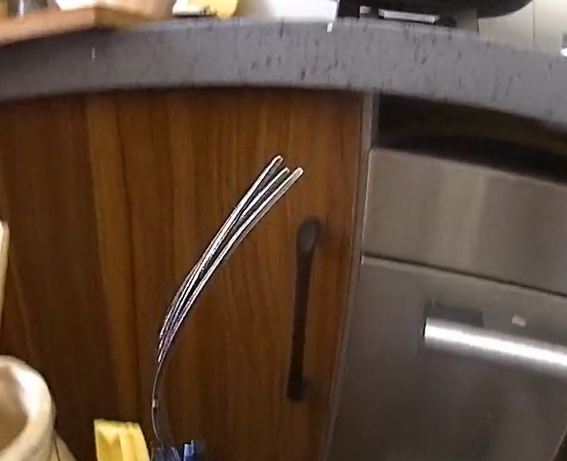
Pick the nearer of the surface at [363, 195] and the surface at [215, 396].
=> surface at [363, 195]
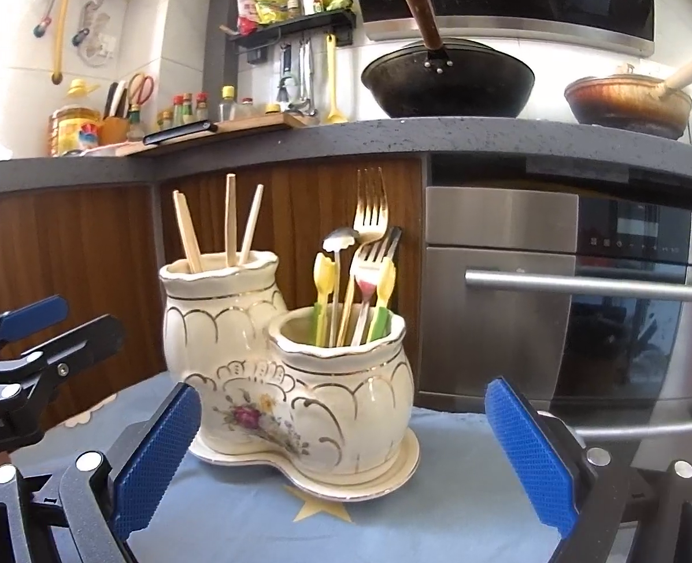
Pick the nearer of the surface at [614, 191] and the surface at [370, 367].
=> surface at [370, 367]
